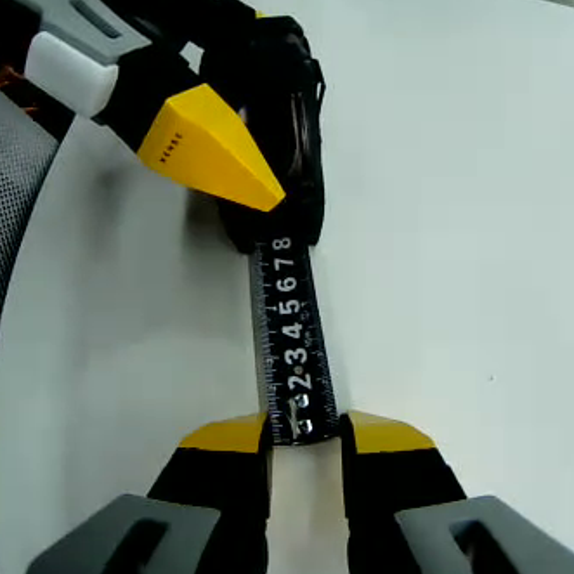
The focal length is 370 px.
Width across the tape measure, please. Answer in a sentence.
The physical width of the tape measure comes out to 2.3 cm.
